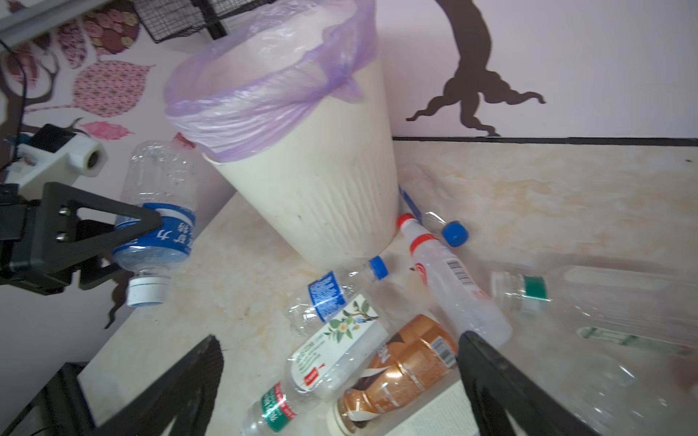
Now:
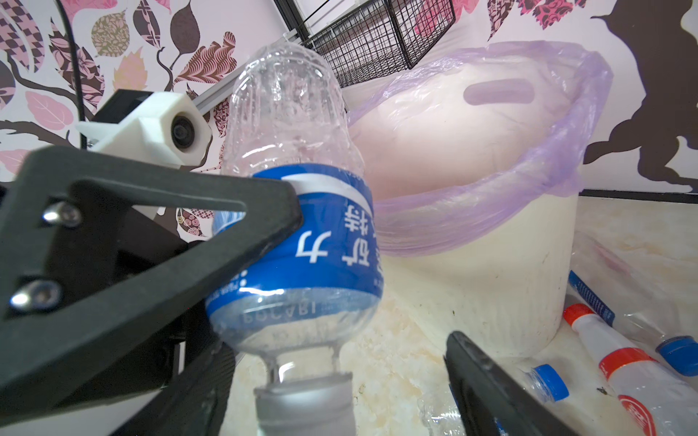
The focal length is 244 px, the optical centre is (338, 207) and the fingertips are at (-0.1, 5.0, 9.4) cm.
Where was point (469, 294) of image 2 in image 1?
[303, 195]
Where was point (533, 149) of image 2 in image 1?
[311, 53]
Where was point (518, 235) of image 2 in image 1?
[321, 134]
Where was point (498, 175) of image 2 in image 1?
[283, 72]
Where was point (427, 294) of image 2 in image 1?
[275, 201]
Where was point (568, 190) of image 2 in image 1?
[351, 96]
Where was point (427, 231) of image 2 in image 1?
[243, 126]
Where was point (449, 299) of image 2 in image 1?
[290, 202]
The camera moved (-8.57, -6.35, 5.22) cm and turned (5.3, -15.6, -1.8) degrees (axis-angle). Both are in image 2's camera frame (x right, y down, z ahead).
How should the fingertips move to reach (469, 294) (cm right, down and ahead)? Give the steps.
Match in image 1: (303, 195)
Lens distortion: small
Corrected for the turn = (303, 195) rotated by (-5.3, 15.6, 1.8) degrees = (370, 218)
Parallax in x = 370 − 469 = -99 px
Pixels from centre = 370 − 338 = 32 px
Depth = (focal length × move right − pixels from centre × move ahead) / parallax = (244 × (-8.57) − 32 × 5.22) / (-99) = (-2091.08 − 167.04) / (-99) = -2258.12 / (-99) = 22.8 cm
Right of the camera ≈ 12.3 cm
Down from the camera ≈ 7.7 cm
Offset = (right, down, depth) − fingertips = (12.3, 7.7, 22.8) − (-0.1, 5.0, 9.4) = (12.4, 2.7, 13.4) cm
Between the fingers? no
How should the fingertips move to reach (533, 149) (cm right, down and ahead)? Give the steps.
Match in image 1: (311, 53)
Lens distortion: small
Corrected for the turn = (311, 53) rotated by (-5.3, 15.6, 1.8) degrees = (382, 82)
Parallax in x = 382 − 533 = -151 px
Pixels from centre = 382 − 338 = 44 px
Depth = (focal length × move right − pixels from centre × move ahead) / parallax = (244 × (-8.57) − 44 × 5.22) / (-151) = (-2091.08 − 229.68) / (-151) = -2320.76 / (-151) = 15.4 cm
Right of the camera ≈ 12.3 cm
Down from the camera ≈ -3.4 cm
Offset = (right, down, depth) − fingertips = (12.3, -3.4, 15.4) − (-0.1, 5.0, 9.4) = (12.4, -8.4, 6.0) cm
Between the fingers? no
